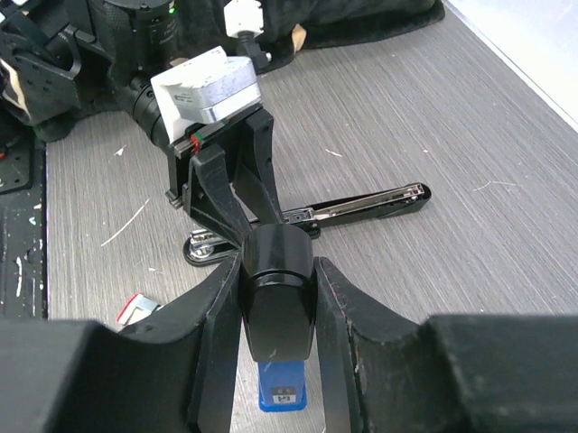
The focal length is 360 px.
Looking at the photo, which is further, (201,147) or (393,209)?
(393,209)

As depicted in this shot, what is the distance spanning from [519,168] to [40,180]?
0.629 m

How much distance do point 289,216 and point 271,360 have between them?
269mm

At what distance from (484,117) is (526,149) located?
72 mm

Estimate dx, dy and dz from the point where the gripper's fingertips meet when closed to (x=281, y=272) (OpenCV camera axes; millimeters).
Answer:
(1, 0, -30)

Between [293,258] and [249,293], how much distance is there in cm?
1.9

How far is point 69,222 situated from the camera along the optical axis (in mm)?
435

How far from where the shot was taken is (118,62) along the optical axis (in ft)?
0.831

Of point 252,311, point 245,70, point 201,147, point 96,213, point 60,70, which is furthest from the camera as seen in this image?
point 96,213

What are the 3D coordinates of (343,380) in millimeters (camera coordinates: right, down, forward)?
(13, 35, 78)

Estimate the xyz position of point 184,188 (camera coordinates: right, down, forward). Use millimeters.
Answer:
(-79, -25, 283)

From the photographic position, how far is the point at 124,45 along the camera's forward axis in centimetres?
23.9

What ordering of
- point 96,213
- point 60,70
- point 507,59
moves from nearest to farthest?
1. point 60,70
2. point 96,213
3. point 507,59

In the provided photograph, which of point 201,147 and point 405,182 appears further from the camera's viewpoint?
point 405,182

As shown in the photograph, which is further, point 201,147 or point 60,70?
point 60,70

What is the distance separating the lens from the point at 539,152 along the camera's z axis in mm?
467

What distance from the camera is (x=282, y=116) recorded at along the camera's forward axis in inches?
20.17

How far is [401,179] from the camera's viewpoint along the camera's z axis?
453mm

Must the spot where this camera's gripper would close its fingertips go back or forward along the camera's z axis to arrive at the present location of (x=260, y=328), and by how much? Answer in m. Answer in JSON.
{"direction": "back", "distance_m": 0.021}

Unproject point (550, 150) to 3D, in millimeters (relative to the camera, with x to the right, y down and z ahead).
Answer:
(355, -94, 468)

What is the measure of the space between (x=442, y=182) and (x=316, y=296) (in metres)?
0.379

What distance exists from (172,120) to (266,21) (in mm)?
353

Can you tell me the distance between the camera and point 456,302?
37.1 centimetres

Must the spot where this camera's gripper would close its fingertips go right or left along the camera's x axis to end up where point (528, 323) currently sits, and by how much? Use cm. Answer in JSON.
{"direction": "right", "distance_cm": 2.6}

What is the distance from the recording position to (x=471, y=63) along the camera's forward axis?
1.833 ft

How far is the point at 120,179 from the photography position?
0.465 metres

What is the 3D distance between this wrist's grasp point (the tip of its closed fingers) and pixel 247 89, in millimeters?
114
